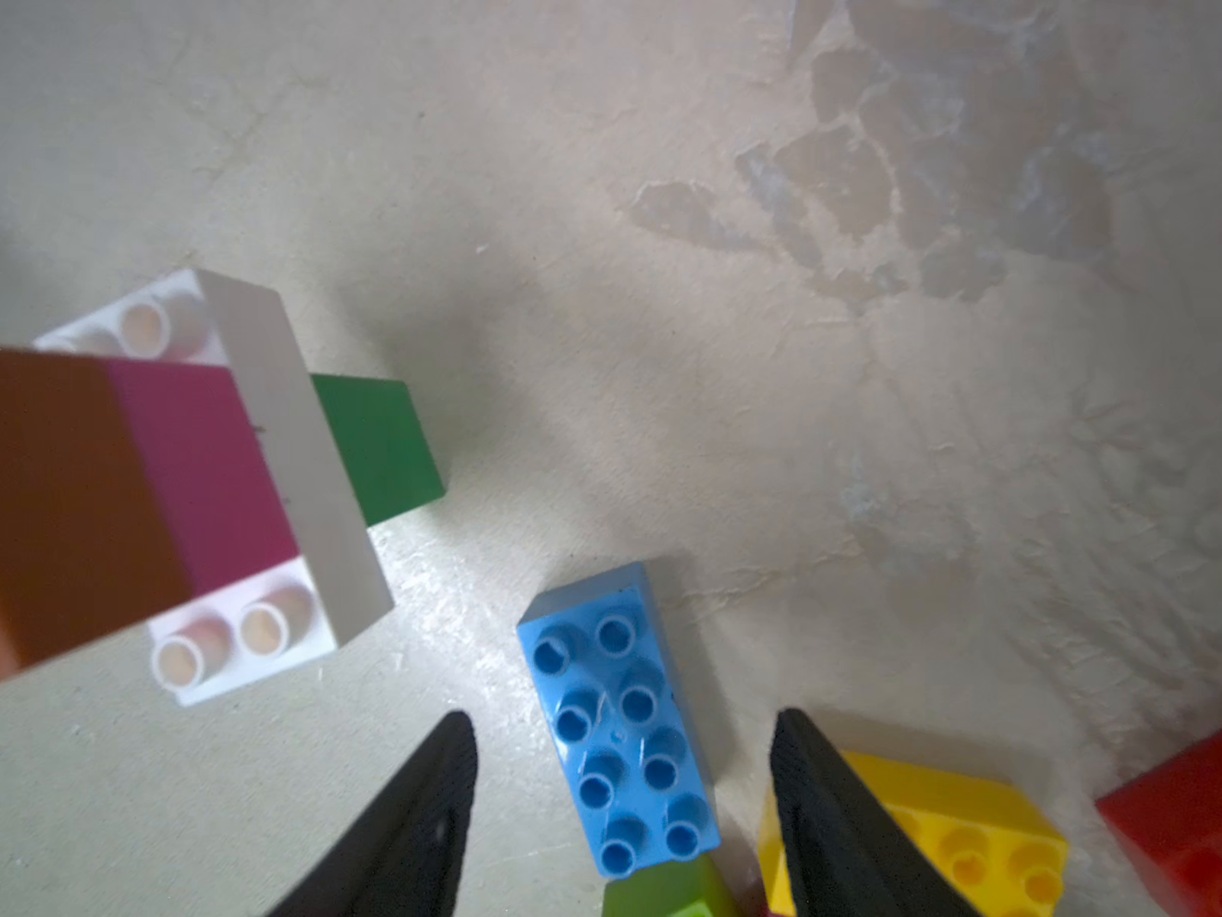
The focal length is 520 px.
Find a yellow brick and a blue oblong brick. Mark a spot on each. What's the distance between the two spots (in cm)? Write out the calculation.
Yellow brick: at (961, 818), depth ~ 12.2 cm
Blue oblong brick: at (617, 721), depth ~ 12.7 cm
Gap across the image ~ 8.4 cm
Depth gap = 12.7 - 12.2 = 0.5 cm
Straight-line distance = sqrt(gap across the image**2 + depth gap**2) = sqrt(8.4**2 + 0.5**2) = 8.4 cm
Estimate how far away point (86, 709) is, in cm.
15.9
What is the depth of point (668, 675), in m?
0.127
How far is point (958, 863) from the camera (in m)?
0.120
